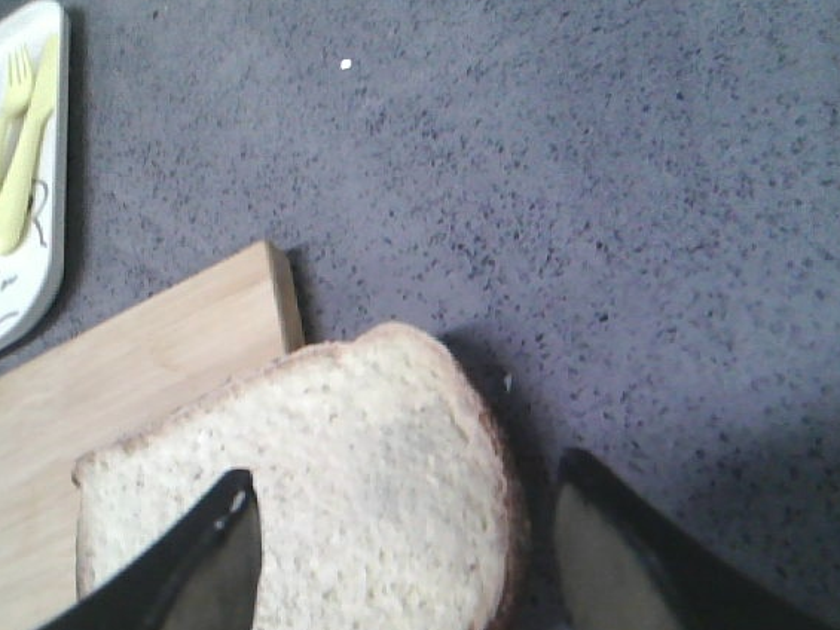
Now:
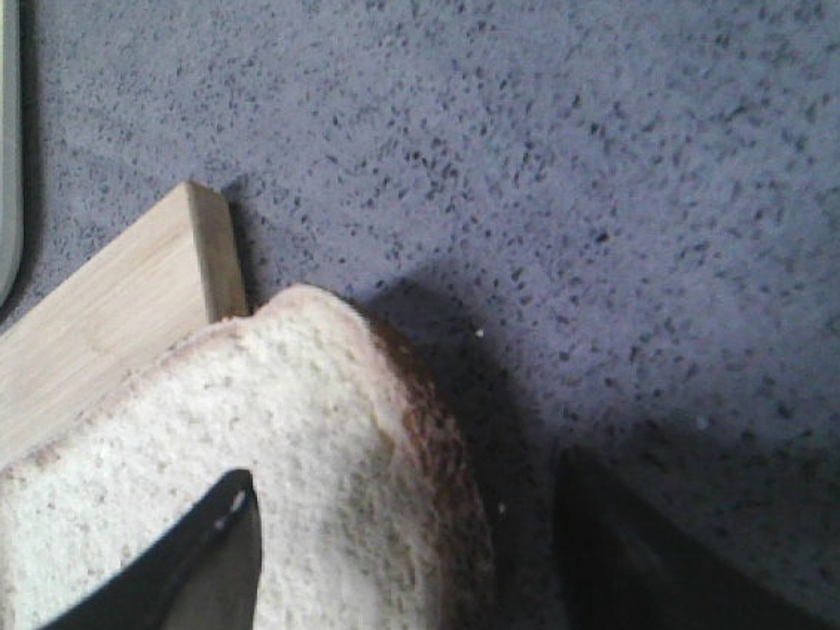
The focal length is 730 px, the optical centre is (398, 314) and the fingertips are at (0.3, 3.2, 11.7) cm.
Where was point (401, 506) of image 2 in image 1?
[475, 476]
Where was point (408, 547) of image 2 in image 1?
[481, 503]
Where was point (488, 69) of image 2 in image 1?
[521, 194]
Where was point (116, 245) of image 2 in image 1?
[188, 285]
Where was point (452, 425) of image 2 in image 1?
[503, 430]
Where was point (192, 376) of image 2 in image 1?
[293, 383]
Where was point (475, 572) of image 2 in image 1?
[523, 525]
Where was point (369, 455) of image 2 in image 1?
[450, 442]
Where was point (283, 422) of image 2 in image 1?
[377, 418]
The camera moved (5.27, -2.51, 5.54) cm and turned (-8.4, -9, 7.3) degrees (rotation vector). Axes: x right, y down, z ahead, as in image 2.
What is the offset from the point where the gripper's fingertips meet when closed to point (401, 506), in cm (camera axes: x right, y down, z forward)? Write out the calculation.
In image 1: (475, 476)
Lens distortion: small
With the camera's turn undone = (475, 476) rotated by (8.4, 9, -7.3) degrees = (605, 351)
Disparity in x = 605 - 401 = 204 px
Pixels from centre = 605 - 398 = 207 px
Depth = (focal length × move right - pixels from centre × move ahead) / disparity = (730 × 5.27 - 207 × 5.54) / 204 = (3847.1 - 1146.78) / 204 = 2700.32 / 204 = 13.2 cm
Right of the camera = (x - centre x) × depth / focal length = (401 - 398) × 13.2 / 730 = 0.1 cm
Down from the camera = (y - centre y) × depth / focal length = (506 - 314) × 13.2 / 730 = 3.5 cm
Offset = (right, down, depth) - fingertips = (0.1, 3.5, 13.2) - (0.3, 3.2, 11.7) = (-0.2, 0.3, 1.5) cm
Between the fingers? maybe
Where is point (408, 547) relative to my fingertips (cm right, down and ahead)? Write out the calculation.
In image 1: (481, 503)
Lens distortion: small
With the camera's turn undone = (481, 503) rotated by (8.4, 9, -7.3) degrees = (613, 377)
Disparity in x = 613 - 408 = 205 px
Pixels from centre = 613 - 398 = 215 px
Depth = (focal length × move right - pixels from centre × move ahead) / disparity = (730 × 5.27 - 215 × 5.54) / 205 = (3847.1 - 1191.1) / 205 = 2656 / 205 = 13.0 cm
Right of the camera = (x - centre x) × depth / focal length = (408 - 398) × 13.0 / 730 = 0.2 cm
Down from the camera = (y - centre y) × depth / focal length = (547 - 314) × 13.0 / 730 = 4.1 cm
Offset = (right, down, depth) - fingertips = (0.2, 4.1, 13.0) - (0.3, 3.2, 11.7) = (-0.1, 0.9, 1.3) cm
Between the fingers? maybe
